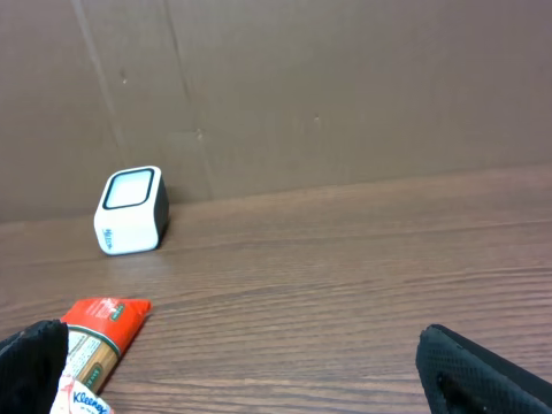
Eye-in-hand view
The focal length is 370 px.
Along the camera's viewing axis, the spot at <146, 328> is 14.9 in out.
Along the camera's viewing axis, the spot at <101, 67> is 22.5 in out.
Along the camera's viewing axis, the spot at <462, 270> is 15.6 in out.
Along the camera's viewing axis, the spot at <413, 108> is 22.5 in out.
